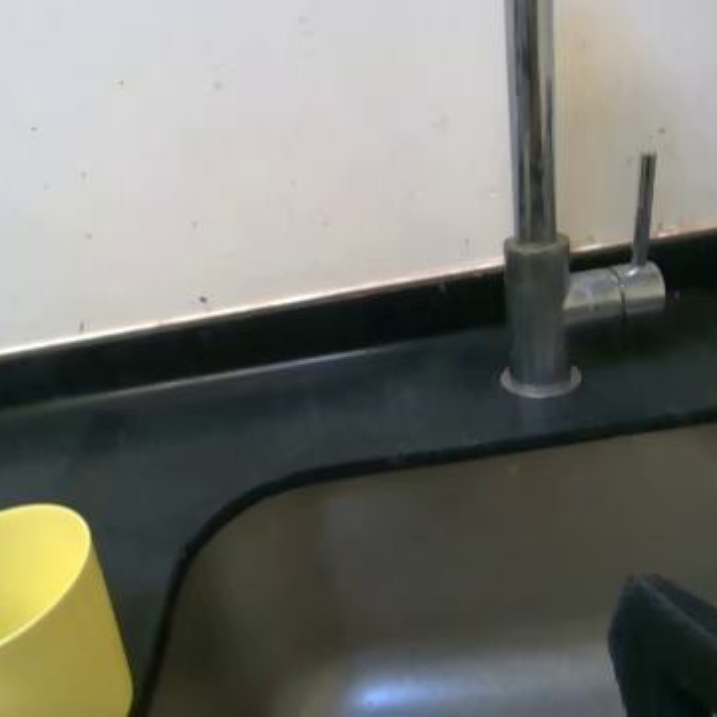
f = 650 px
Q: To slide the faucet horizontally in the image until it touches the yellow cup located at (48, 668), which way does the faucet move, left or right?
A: left
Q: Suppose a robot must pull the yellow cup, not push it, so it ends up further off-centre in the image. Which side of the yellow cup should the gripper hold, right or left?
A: left
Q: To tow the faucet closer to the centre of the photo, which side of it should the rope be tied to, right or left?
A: left
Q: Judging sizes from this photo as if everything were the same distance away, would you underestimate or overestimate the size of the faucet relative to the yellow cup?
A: underestimate
